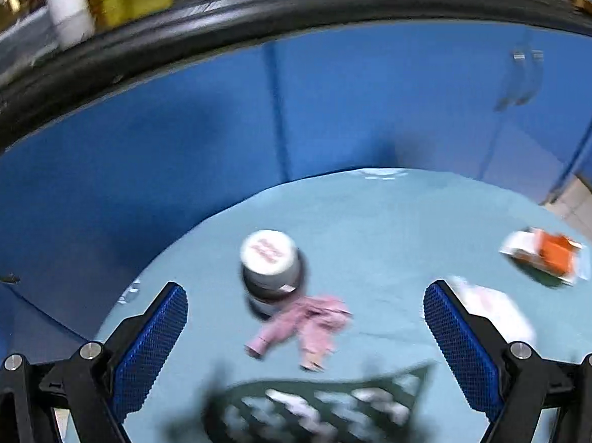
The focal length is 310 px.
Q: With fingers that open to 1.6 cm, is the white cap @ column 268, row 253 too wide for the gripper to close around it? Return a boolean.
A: true
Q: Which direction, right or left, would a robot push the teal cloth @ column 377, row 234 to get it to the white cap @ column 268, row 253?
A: left
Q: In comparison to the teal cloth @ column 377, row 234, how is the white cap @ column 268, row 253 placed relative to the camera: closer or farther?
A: closer
